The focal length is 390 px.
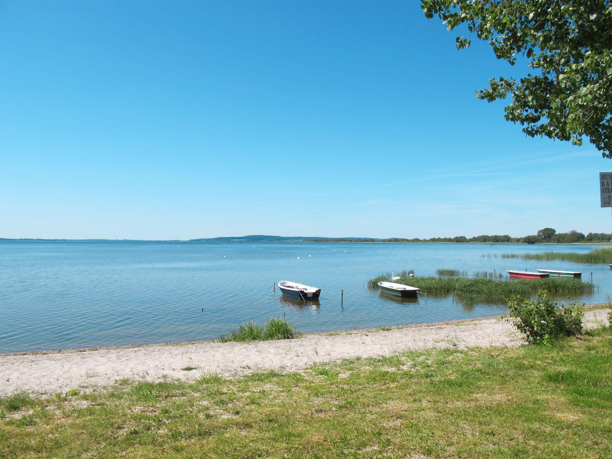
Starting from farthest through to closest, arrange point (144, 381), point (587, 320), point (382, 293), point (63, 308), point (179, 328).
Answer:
point (382, 293) > point (63, 308) > point (179, 328) > point (587, 320) > point (144, 381)

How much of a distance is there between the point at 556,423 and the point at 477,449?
152 cm

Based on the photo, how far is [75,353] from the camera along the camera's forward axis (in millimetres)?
14922

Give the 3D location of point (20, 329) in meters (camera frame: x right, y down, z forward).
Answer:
(-15.08, 5.26, 20.45)

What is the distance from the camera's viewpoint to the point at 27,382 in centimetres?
986

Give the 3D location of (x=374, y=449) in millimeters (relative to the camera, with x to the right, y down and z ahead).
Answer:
(889, 2871, 5051)

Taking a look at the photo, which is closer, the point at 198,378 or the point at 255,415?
the point at 255,415

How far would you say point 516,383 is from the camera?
754 centimetres

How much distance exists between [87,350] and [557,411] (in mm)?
16256

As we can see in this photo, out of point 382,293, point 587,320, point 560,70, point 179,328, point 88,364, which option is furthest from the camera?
point 382,293

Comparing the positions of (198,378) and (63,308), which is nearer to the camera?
(198,378)

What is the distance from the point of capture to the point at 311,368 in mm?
10289

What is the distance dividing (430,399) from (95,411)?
237 inches

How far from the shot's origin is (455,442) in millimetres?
5148

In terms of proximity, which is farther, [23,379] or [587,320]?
[587,320]

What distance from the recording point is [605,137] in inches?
272

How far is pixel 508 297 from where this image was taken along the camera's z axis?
29.6m

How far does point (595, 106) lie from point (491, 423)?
488 cm

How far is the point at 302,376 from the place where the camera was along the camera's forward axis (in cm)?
941

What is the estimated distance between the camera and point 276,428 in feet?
19.2

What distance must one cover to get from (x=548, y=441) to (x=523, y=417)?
2.64 ft

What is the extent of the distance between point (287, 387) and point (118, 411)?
131 inches

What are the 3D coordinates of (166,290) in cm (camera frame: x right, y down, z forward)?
(-1287, 563, 3572)
